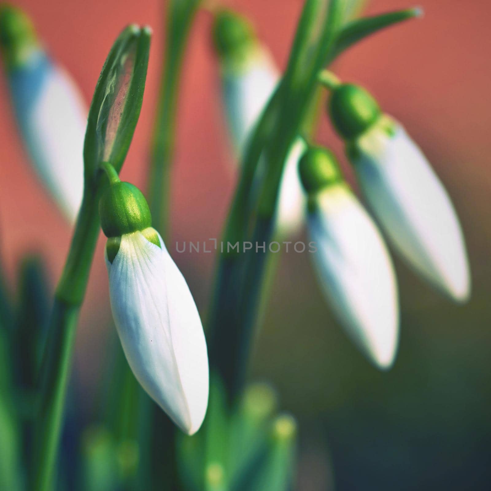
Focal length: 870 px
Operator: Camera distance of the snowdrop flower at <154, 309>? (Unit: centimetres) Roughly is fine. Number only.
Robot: 8
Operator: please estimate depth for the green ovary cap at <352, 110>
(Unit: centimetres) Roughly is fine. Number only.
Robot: 9
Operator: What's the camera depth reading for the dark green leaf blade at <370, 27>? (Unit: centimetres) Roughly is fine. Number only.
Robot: 9
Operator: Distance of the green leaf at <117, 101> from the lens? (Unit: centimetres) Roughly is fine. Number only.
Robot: 8
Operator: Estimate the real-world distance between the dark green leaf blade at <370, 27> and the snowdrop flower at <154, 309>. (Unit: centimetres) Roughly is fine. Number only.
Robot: 4
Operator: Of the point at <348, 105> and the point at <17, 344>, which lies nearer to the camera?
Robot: point at <348, 105>
